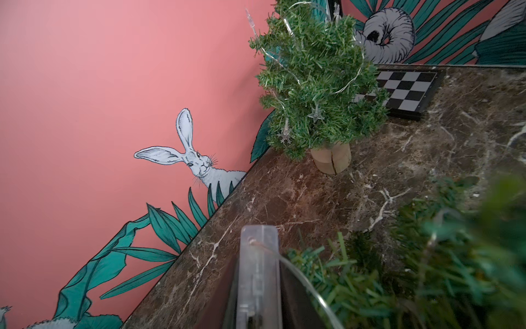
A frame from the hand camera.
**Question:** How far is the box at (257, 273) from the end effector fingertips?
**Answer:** Estimated at 1.9 cm.

